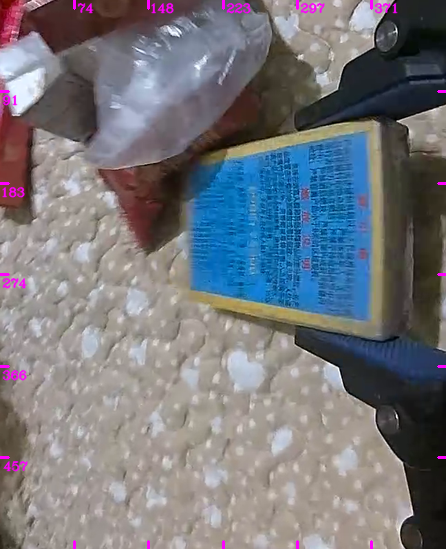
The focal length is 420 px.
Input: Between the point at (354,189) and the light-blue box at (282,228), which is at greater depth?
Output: The light-blue box at (282,228).
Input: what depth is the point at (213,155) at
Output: 0.141 meters.
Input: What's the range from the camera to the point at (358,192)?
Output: 0.097 meters.
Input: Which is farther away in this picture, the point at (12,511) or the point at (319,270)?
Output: The point at (12,511).
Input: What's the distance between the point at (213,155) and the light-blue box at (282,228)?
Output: 0.041 meters.
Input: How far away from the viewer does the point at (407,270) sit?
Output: 0.100 meters.
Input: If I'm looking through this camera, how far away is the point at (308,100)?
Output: 0.148 meters.
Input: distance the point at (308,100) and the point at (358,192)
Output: 0.068 meters.
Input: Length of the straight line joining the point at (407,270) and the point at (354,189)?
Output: 0.025 meters.
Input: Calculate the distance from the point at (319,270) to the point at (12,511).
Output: 0.352 meters.
